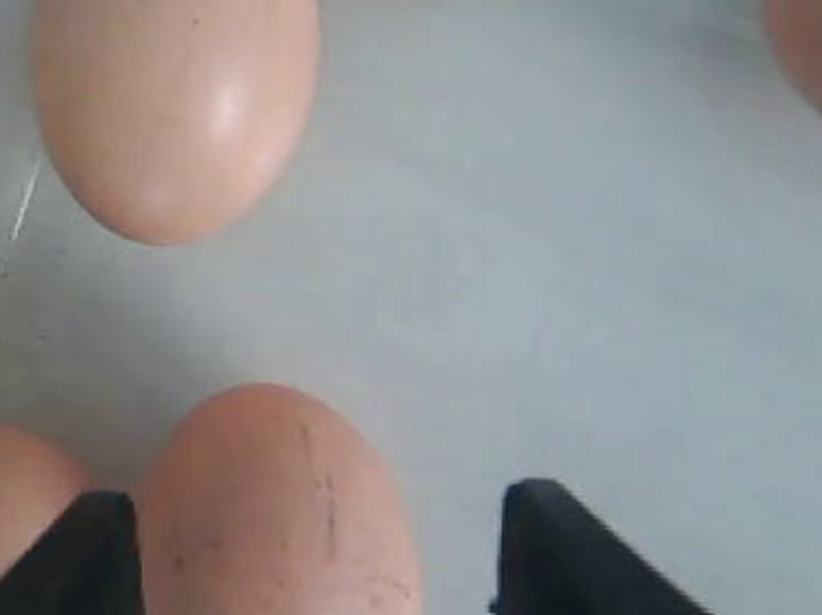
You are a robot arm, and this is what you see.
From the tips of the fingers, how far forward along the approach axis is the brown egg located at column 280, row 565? 2.3cm ahead.
